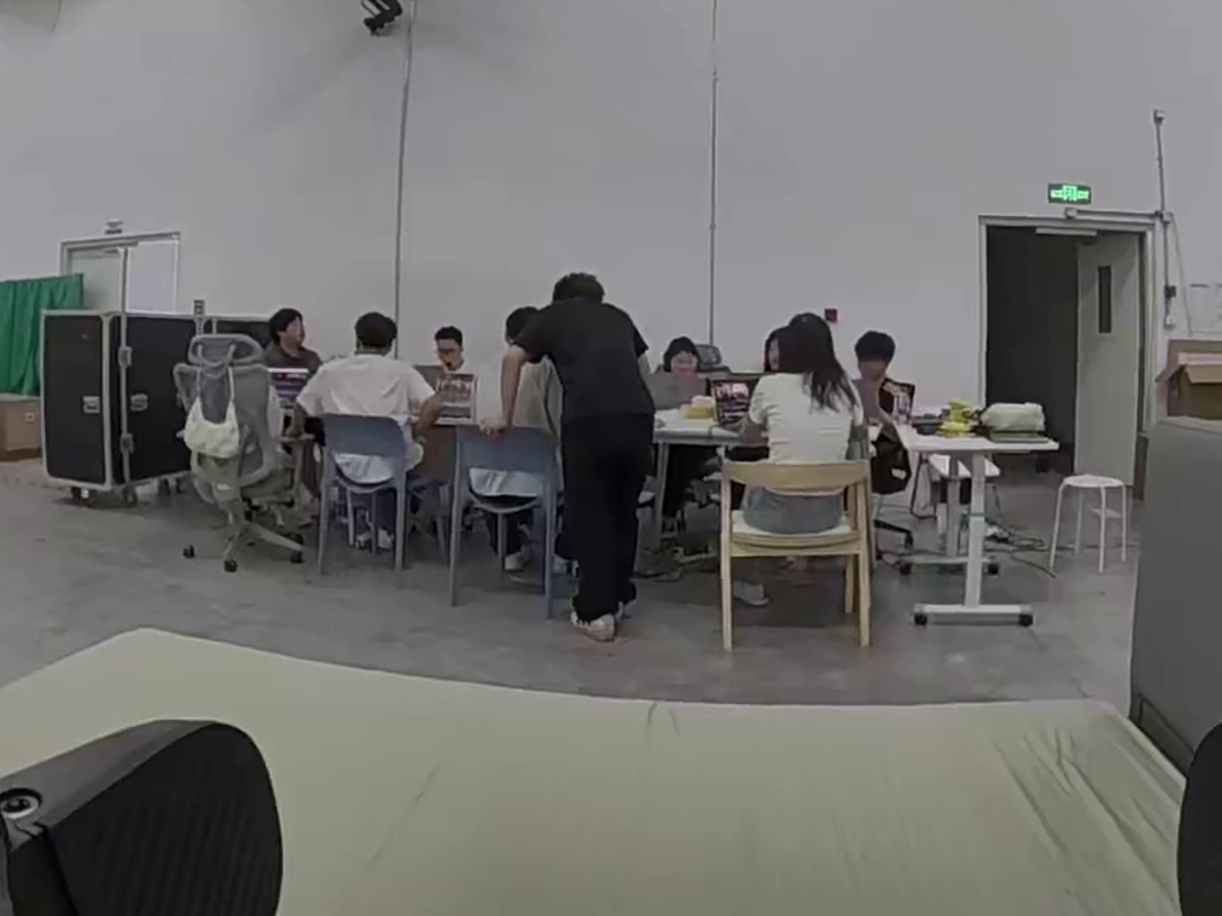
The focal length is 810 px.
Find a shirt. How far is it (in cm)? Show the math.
Position in the image: (599, 354)
Edge pixels: (581, 299), (588, 418)
Apparent span = √((588 - 581)² + (418 - 299)²) = 119 px
Physical span ≈ 46.8 cm
Depth = focal length · physical span / apparent span = 810 · 46.8 / 119 = 318.6 cm
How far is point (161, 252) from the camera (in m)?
6.271
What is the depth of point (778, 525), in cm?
293.2
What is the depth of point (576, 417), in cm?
295.3
